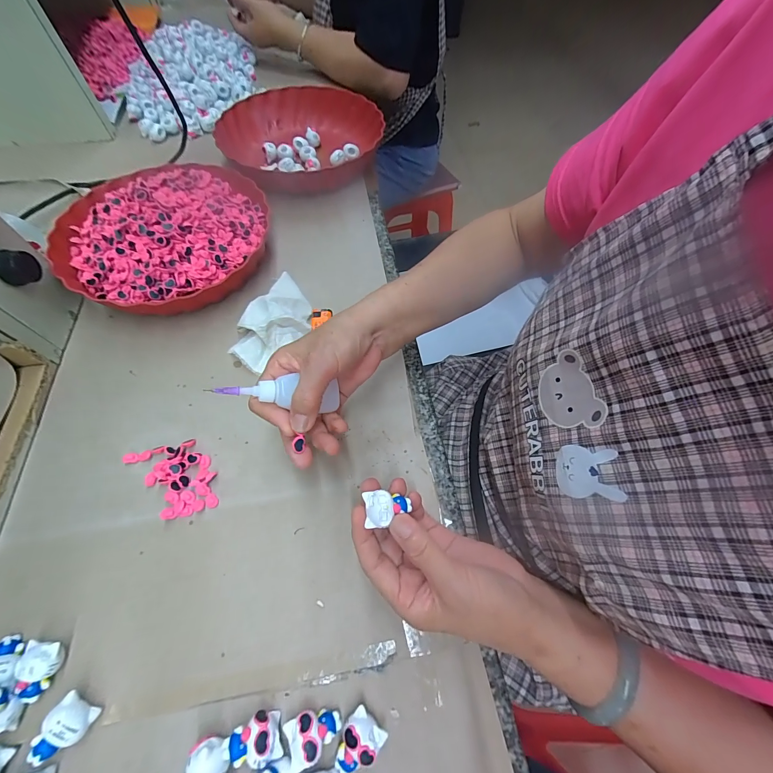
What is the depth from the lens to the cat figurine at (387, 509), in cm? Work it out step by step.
Opposite edges: (365, 509), (412, 509)
Physical span across the line of sight ≈ 3.4 cm
Span in the image = 412 − 365 = 47 px
Focal length ≈ 340 px
Depth = focal length × physical span ÷ span in the image = 340 × 3.4 ÷ 47 = 24.6 cm
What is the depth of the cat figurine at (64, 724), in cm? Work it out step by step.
Opposite edges: (85, 700), (33, 768)
Physical span across the line of sight ≈ 5.6 cm
Span in the image = √((85 − 33)² + (768 − 700)²) = 86 px
Depth = focal length × physical span ÷ span in the image = 340 × 5.6 ÷ 86 = 22.1 cm
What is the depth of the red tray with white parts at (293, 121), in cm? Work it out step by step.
Opposite edges: (213, 137), (381, 137)
Physical span across the line of sight ≈ 25.9 cm
Span in the image = 381 − 213 = 168 px
Depth = focal length × physical span ÷ span in the image = 340 × 25.9 ÷ 168 = 52.4 cm
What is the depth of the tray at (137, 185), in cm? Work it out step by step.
Opposite edges: (48, 239), (267, 239)
Physical span across the line of sight ≈ 26.6 cm
Span in the image = 267 − 48 = 219 px
Depth = focal length × physical span ÷ span in the image = 340 × 26.6 ÷ 219 = 41.3 cm
